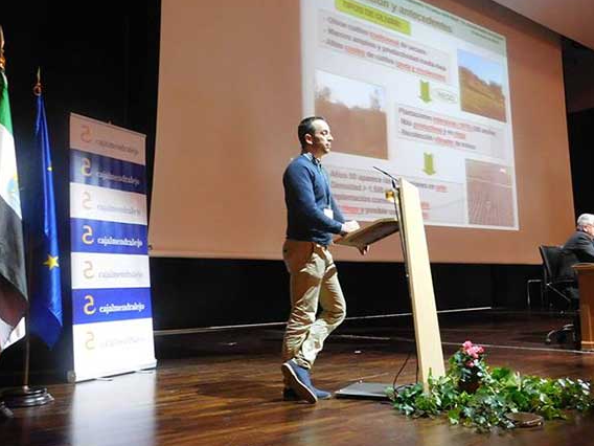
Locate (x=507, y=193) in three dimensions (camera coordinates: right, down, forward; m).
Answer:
(2.72, -0.38, 7.70)

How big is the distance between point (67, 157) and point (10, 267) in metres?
1.46

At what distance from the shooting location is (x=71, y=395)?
3.45 meters

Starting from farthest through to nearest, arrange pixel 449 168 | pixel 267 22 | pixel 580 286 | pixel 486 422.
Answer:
pixel 449 168 > pixel 267 22 > pixel 580 286 > pixel 486 422

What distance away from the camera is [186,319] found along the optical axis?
667 centimetres

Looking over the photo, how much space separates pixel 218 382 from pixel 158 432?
4.01ft

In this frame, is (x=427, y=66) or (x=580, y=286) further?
(x=427, y=66)

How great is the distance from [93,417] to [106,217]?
161 centimetres

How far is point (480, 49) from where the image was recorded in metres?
7.67

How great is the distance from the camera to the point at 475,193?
7172 millimetres

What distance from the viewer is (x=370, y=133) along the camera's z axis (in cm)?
614

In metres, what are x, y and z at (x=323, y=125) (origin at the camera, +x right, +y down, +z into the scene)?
(0.14, -0.51, 3.17)

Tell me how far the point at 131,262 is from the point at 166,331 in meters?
2.40

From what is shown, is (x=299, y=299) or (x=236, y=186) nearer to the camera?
(x=299, y=299)

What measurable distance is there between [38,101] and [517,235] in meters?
6.12

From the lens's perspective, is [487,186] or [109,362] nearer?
[109,362]

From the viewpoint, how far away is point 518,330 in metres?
6.46

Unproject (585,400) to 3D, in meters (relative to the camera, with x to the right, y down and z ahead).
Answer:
(1.28, 0.79, 2.63)

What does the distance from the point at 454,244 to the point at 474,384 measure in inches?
168

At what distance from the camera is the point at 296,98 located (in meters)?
5.72

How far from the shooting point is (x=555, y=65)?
9.10m

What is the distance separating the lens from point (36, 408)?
3125 millimetres

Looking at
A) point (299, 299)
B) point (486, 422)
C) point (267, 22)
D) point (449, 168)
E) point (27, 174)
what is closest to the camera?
point (486, 422)
